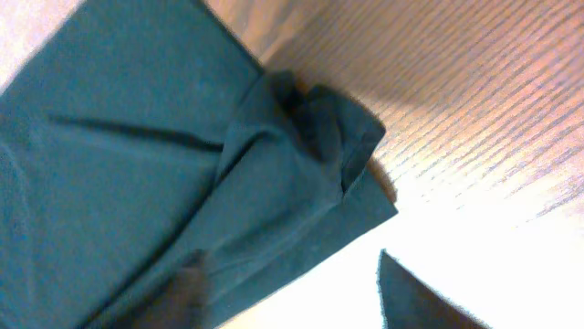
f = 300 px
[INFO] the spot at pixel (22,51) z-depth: 245 mm
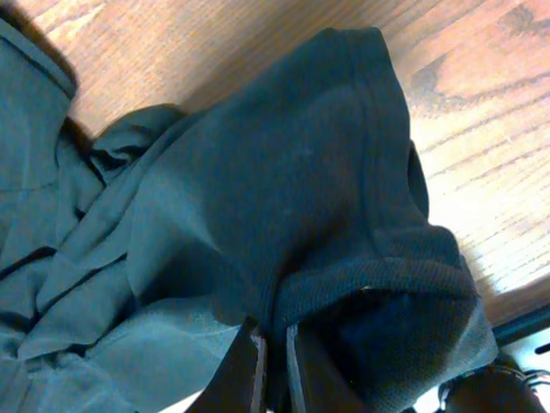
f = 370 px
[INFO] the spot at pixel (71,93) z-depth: 309 mm
